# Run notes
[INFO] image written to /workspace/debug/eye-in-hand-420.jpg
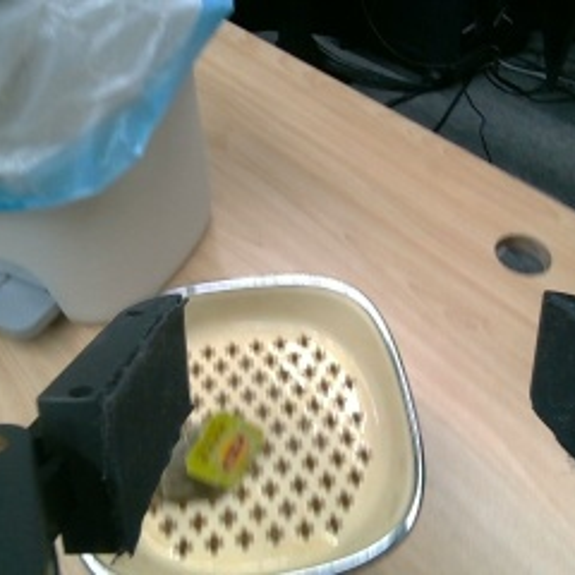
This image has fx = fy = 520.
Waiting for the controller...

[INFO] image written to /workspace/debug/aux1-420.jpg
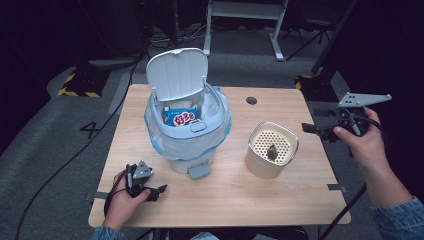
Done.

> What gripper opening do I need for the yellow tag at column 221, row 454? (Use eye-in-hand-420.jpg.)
About 1 in
